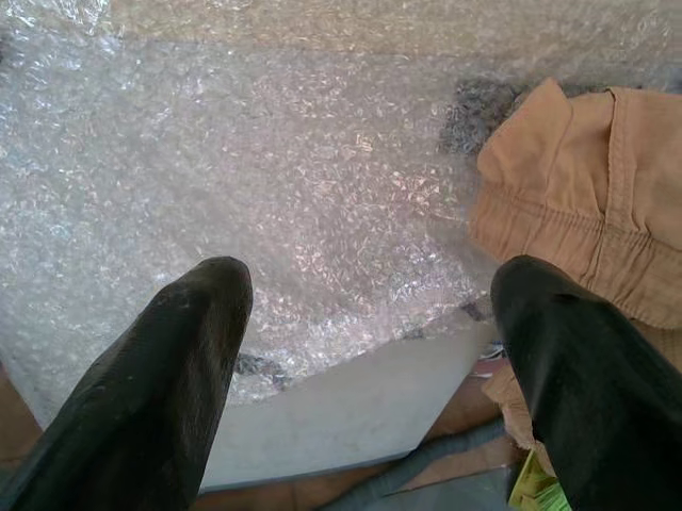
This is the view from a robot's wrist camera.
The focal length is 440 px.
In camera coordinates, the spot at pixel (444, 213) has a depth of twenty-eight centimetres.
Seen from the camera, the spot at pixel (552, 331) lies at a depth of seven centimetres.
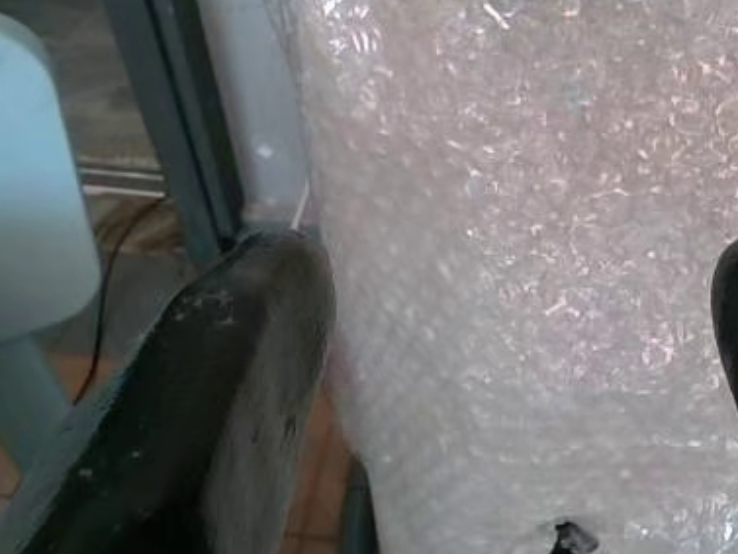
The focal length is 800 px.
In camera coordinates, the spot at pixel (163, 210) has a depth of one hundred sixteen centimetres.
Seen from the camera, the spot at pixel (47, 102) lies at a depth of forty-two centimetres.
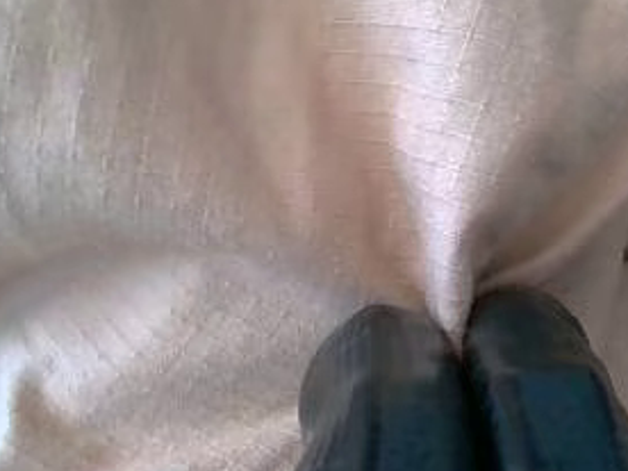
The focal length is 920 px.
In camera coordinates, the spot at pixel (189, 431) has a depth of eleven centimetres.
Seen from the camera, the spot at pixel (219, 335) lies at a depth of ten centimetres.
